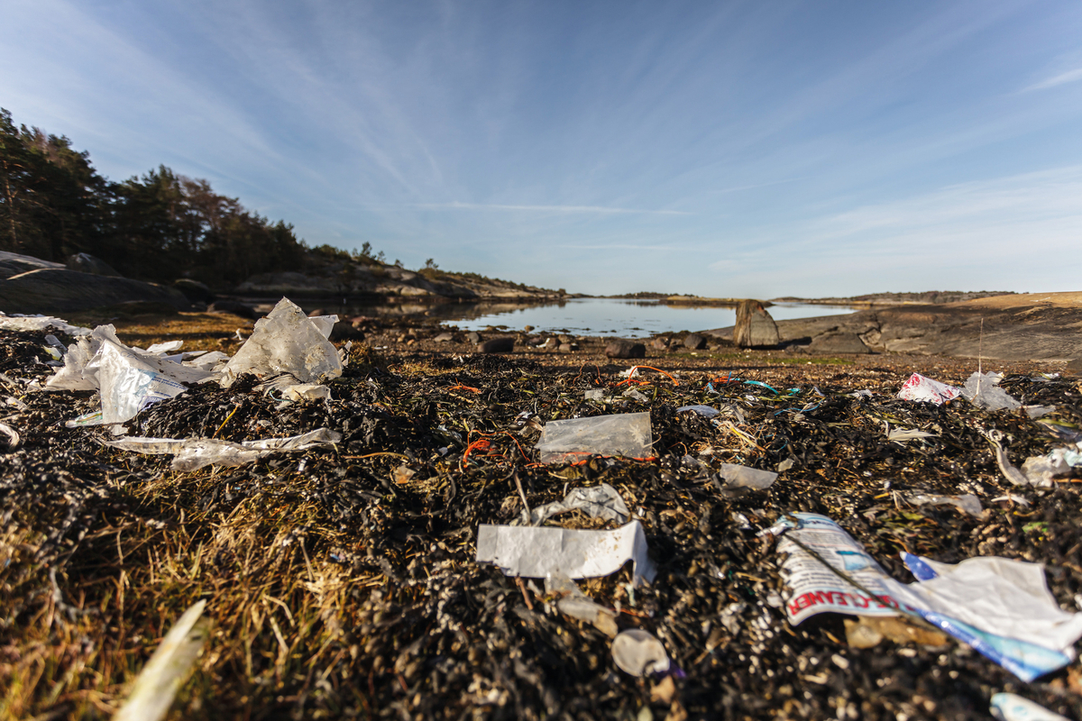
distance from camera to the beach debris at [222, 450] (cm)? Leave out the unit.
=> 51.4
how far away is the spot at pixel [562, 564] from the camera in this shot
In cm, please. Leave out the unit.
=> 47.3
Depth of the spot at pixel [597, 544] from the viewer (cm)? Leave out the unit.
=> 47.6
Could you estimate how far the spot at pixel [30, 599] is from the camera (cm)? Leave out the unit.
=> 45.2
What is the depth value of the spot at pixel [510, 549] (cm)? Leave out the unit.
=> 47.7
